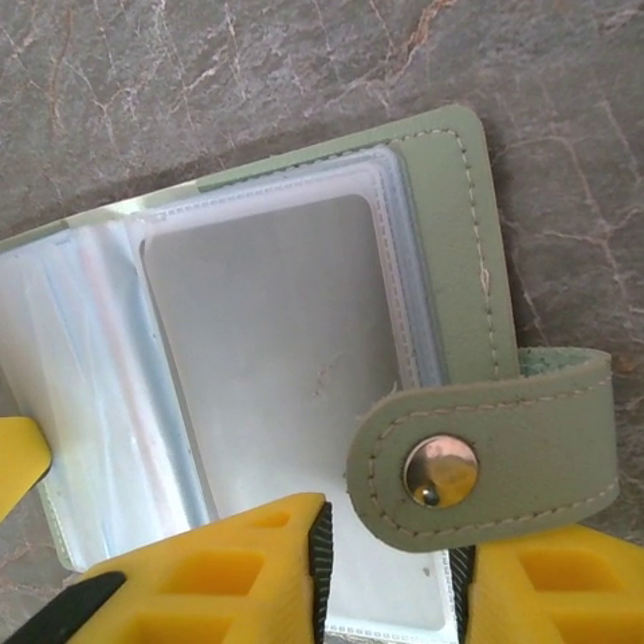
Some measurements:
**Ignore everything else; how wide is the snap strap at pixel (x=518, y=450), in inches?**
0.9 in or so.

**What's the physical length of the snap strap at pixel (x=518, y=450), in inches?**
1.5 in.

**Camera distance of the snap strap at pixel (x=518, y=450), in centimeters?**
Estimated at 7.0 cm.

